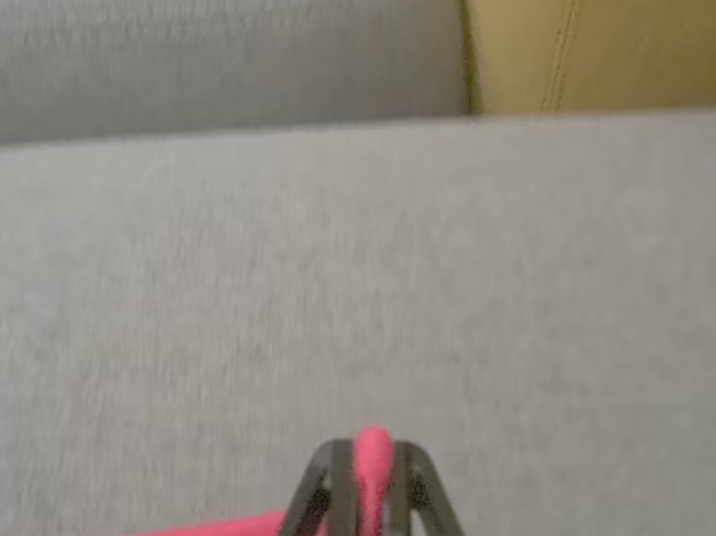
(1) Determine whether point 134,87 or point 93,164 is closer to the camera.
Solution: Point 93,164
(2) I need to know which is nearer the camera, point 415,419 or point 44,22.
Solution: Point 415,419
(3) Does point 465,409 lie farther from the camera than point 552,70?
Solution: No
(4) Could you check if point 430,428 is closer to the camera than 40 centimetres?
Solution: Yes
